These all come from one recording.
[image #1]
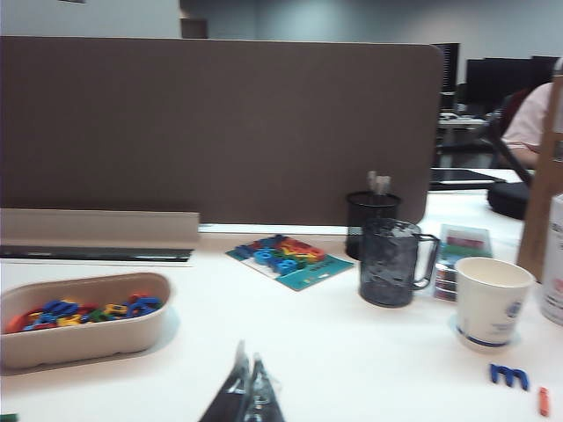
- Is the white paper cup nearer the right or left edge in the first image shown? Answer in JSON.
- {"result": "right"}
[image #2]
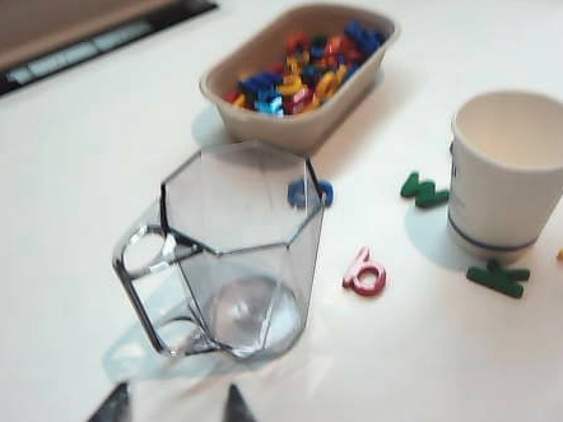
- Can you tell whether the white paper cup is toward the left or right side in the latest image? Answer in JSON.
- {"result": "right"}
